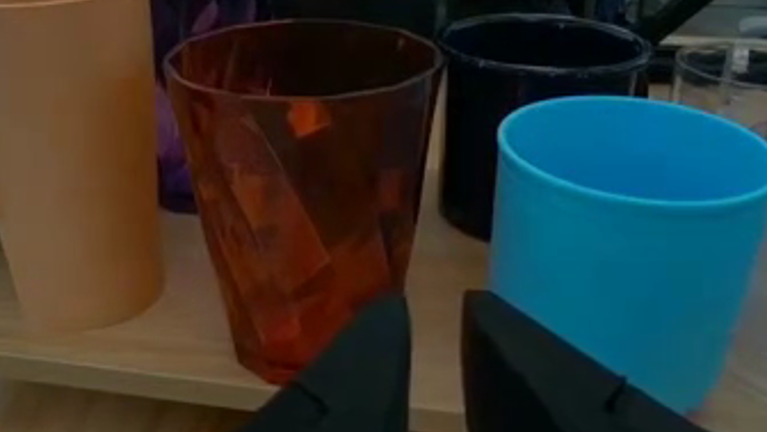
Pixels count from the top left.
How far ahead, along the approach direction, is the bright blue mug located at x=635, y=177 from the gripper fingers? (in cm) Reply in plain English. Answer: Counting only the direction the gripper points, the bright blue mug is ahead of the jaw tips by 17.0cm.
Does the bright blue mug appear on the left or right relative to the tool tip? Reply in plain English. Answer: The side of the gripper that the bright blue mug is on is the right.
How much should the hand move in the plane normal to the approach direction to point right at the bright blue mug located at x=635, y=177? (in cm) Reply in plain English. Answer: In the end effector's frame, pointing the fingers straight at the bright blue mug located at x=635, y=177 calls for a shift of 8.6cm right and 3.1cm down.
